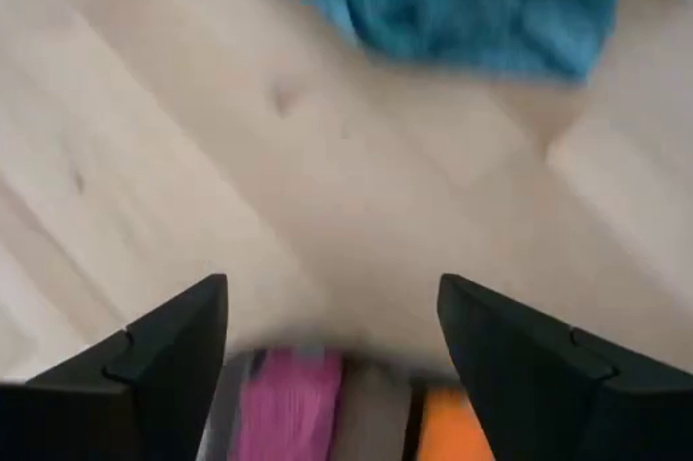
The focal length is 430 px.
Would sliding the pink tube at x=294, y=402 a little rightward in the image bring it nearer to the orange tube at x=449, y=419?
yes
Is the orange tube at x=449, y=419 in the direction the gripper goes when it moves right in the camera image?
yes
